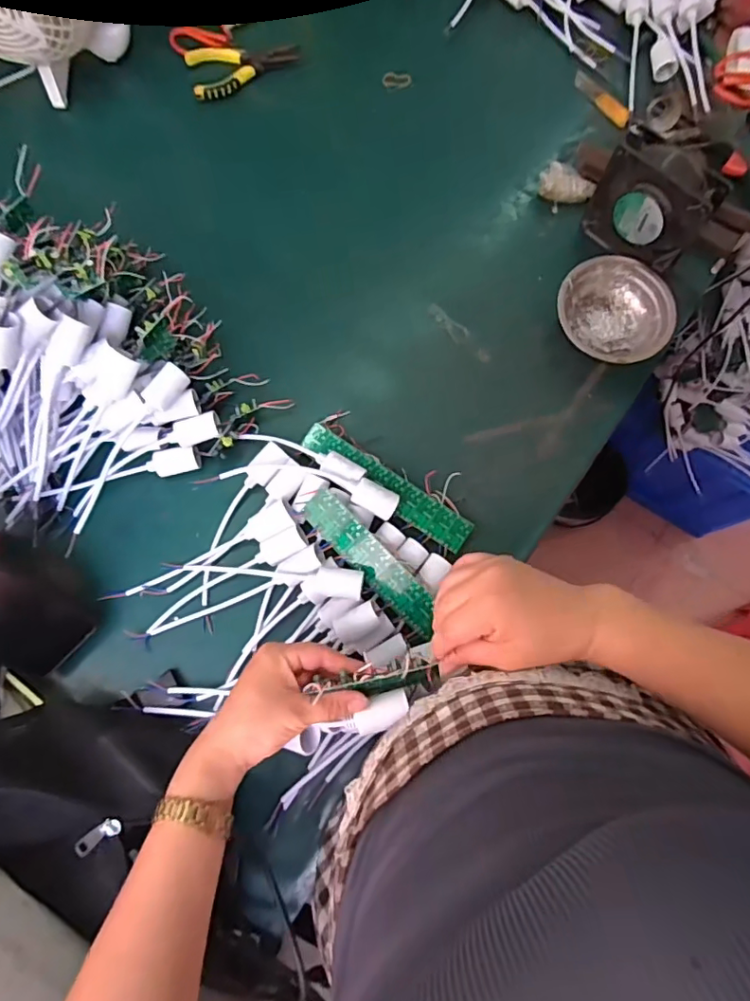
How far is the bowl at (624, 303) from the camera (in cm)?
61.4
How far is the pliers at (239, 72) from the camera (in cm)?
72.9
